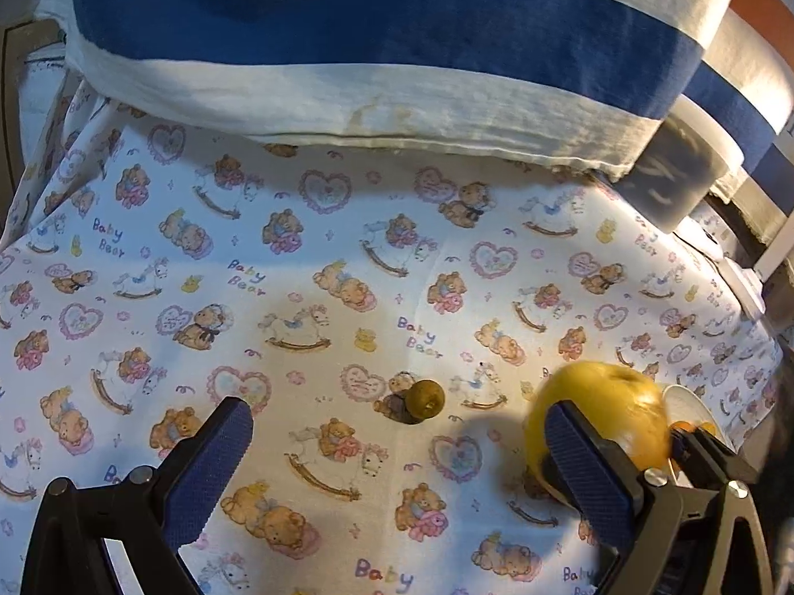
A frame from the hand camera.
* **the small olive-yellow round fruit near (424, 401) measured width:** 2.4 centimeters
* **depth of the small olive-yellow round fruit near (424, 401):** 19.1 centimeters
